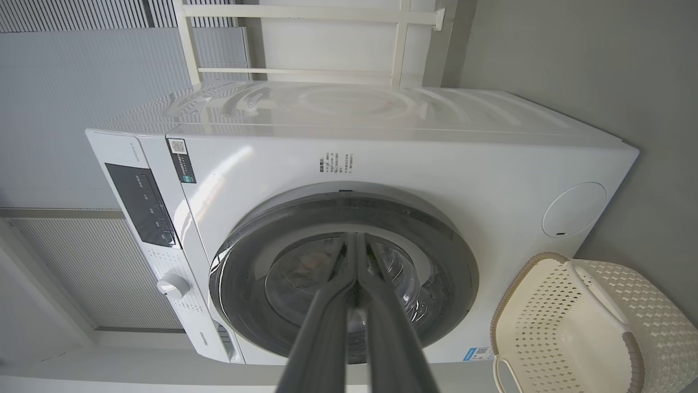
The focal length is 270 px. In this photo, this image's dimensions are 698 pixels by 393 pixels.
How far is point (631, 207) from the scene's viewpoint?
38.4 cm

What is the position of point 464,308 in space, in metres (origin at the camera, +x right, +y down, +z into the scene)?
(0.194, 0.191, 0.446)

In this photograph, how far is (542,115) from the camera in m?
0.450

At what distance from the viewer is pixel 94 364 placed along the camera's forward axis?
1.218 m

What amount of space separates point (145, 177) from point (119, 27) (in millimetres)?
783

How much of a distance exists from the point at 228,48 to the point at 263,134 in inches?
29.25

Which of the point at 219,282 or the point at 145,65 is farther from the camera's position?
the point at 145,65

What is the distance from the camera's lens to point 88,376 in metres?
1.162

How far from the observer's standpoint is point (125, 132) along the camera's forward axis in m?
0.336

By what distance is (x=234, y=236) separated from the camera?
0.371 meters

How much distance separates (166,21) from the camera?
31.26 inches

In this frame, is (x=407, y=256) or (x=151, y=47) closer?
(x=407, y=256)

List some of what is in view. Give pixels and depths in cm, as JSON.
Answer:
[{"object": "door", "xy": [452, 273], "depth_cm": 39.8}]

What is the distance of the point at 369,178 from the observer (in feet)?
1.187

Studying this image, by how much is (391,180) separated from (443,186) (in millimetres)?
74

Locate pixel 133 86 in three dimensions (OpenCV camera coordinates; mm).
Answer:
(-726, -366, 877)

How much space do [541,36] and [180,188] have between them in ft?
2.503

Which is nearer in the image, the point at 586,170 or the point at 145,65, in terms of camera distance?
the point at 586,170
